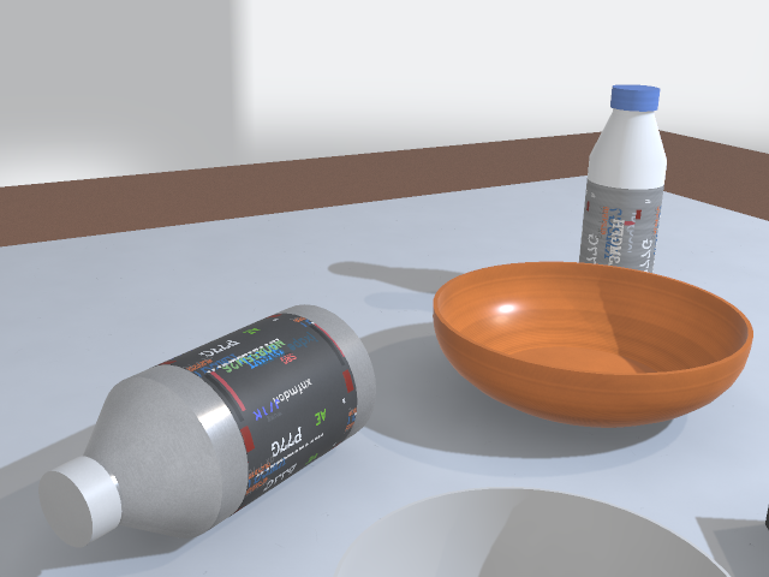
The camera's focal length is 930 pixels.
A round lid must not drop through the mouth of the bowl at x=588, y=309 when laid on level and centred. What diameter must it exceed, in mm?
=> 163 millimeters
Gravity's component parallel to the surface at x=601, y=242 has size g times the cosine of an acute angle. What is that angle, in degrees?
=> 0°
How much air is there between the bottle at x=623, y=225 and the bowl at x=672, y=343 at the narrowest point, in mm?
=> 36 millimeters
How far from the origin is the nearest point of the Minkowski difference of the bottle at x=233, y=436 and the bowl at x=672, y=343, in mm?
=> 54 millimeters
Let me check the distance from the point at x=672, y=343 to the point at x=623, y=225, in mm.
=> 94 millimeters
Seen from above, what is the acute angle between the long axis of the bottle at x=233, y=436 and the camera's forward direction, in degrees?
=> 34°
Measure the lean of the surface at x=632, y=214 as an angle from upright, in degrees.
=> 0°
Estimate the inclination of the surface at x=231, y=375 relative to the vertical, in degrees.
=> 64°
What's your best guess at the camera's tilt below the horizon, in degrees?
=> 20°
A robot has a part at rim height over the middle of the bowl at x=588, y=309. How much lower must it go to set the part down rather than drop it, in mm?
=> 43 millimeters
